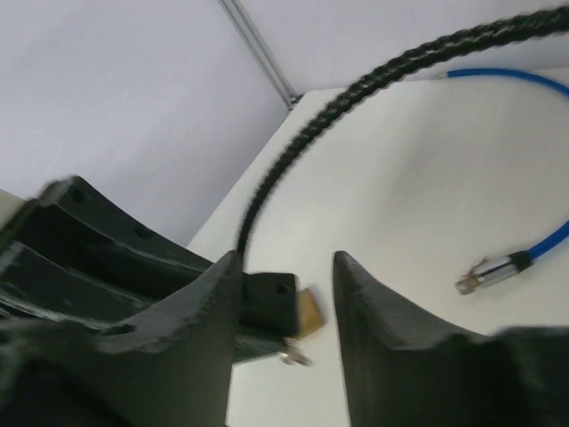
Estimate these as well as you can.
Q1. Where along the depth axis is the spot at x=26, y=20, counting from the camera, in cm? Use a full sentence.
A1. The spot at x=26, y=20 lies at roughly 63.4 cm from the camera.

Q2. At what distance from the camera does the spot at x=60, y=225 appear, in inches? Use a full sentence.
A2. The distance between the lens and the spot at x=60, y=225 is 6.8 in.

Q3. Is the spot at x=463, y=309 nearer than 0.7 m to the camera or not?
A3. Yes

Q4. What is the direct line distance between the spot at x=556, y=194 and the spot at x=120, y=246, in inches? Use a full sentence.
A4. The segment joining the spot at x=556, y=194 and the spot at x=120, y=246 has a length of 19.9 in.

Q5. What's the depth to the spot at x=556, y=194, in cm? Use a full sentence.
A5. From the viewpoint of this photo, the spot at x=556, y=194 is 46.7 cm away.

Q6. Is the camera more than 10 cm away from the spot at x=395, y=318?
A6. No

